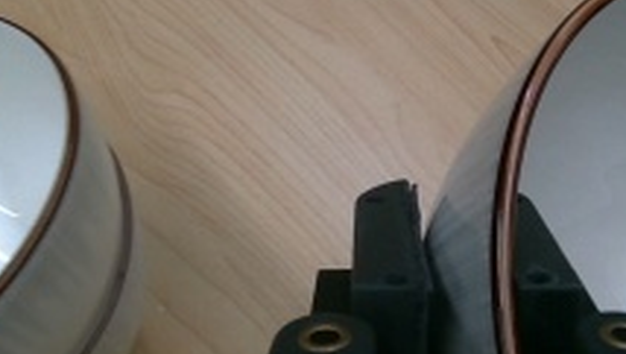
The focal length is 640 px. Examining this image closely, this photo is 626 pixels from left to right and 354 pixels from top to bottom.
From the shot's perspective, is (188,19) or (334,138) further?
(188,19)

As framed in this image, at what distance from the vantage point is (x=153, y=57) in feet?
0.932

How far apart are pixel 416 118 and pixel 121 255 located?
0.480ft

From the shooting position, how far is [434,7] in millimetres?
302

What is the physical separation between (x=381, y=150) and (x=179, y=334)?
10.4 centimetres

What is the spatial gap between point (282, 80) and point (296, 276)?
0.299ft

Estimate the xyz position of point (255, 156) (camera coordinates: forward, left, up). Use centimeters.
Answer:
(25.6, 2.2, 0.8)

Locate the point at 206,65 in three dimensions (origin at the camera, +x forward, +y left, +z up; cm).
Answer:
(28.2, 4.5, 4.8)

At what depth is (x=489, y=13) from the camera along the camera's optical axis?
0.301 metres

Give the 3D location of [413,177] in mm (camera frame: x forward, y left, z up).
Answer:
(251, -41, 0)

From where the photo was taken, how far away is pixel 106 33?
0.292 m

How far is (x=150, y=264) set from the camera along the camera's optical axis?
0.233 meters

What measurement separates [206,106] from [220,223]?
0.056m

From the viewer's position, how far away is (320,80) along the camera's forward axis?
0.277 meters

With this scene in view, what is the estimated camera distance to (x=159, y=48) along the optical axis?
0.941 ft

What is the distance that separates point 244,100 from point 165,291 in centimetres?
8.7

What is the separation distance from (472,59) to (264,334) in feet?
0.507

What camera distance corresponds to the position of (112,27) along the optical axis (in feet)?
0.961

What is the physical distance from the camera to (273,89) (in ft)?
0.903

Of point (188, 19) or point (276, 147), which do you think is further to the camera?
point (188, 19)

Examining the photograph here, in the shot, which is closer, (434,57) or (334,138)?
(334,138)
